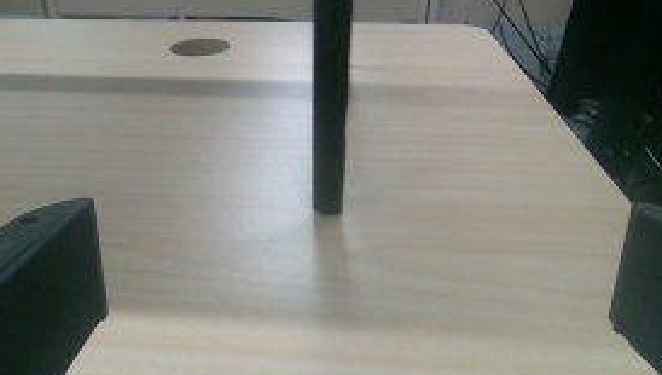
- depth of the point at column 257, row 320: 17.2 cm.
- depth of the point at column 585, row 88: 131.6 cm.
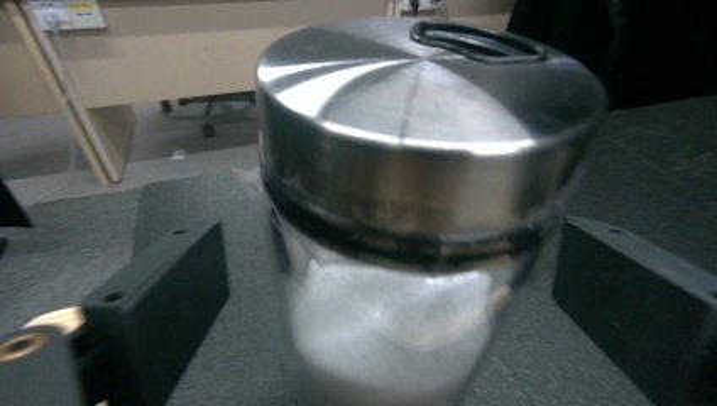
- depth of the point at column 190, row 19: 122.4 cm.
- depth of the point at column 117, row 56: 122.4 cm.
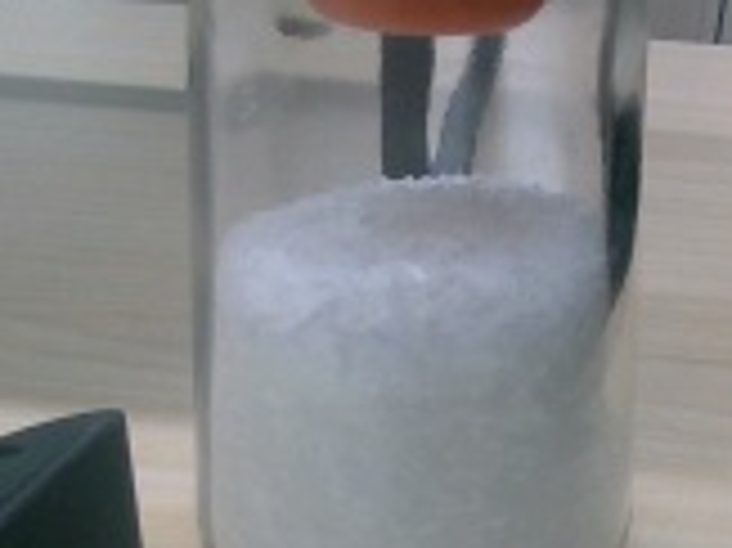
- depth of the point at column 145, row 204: 29.6 cm.
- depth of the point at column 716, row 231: 27.5 cm.
